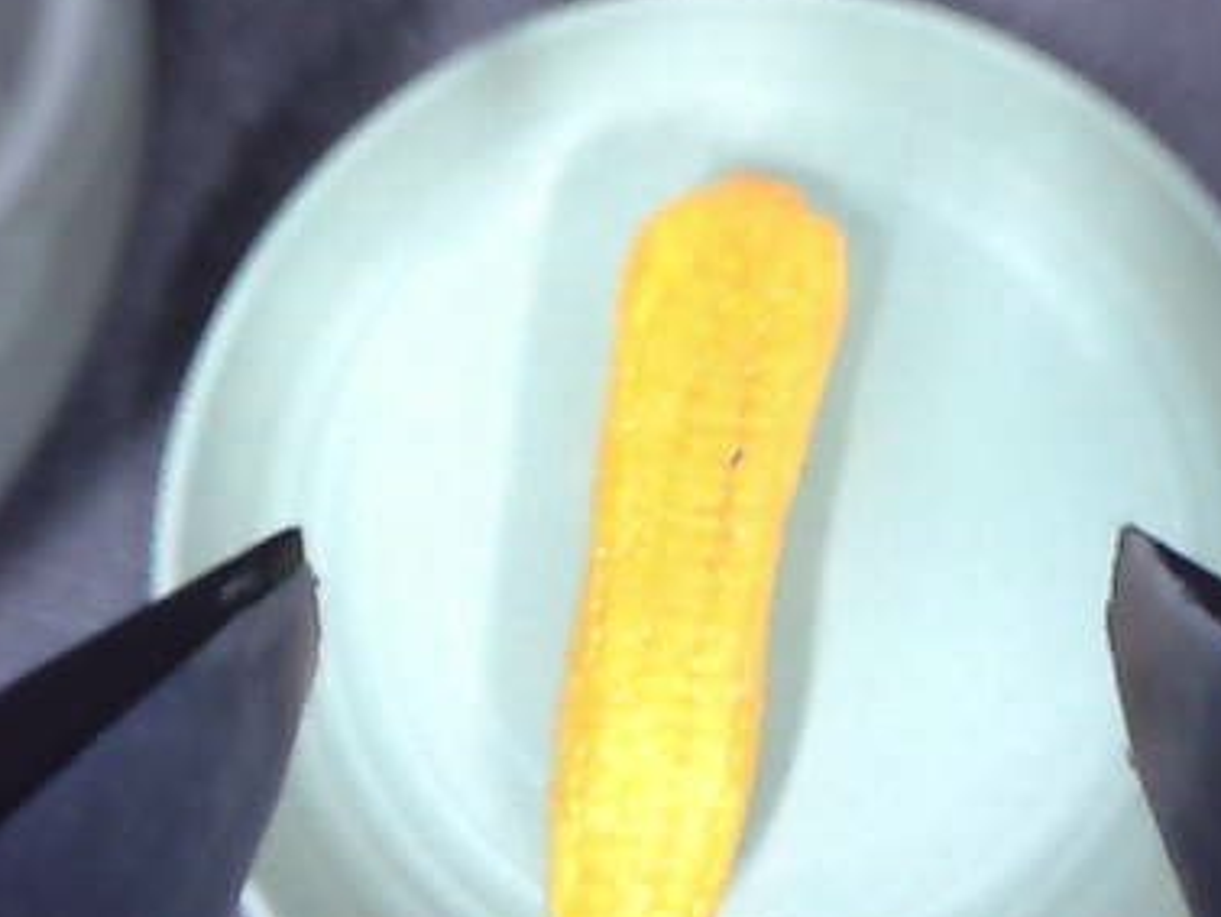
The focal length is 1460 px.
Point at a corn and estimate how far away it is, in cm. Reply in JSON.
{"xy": [701, 558], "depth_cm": 23.7}
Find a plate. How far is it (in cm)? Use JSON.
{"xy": [1086, 390], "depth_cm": 27.6}
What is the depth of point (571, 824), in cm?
23.5
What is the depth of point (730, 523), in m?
0.238
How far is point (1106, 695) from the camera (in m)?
0.269
